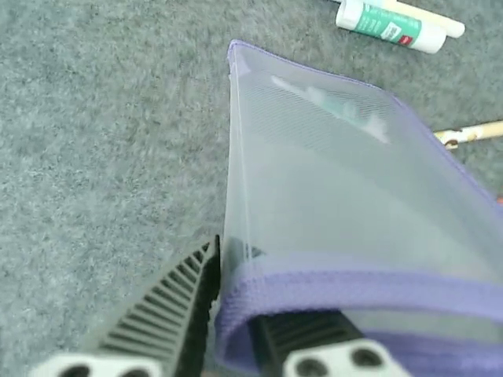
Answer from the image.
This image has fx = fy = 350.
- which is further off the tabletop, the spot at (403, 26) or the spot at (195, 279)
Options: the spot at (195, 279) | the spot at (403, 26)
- the spot at (195, 279)
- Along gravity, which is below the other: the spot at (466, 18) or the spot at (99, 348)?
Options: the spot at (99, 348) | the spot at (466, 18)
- the spot at (466, 18)
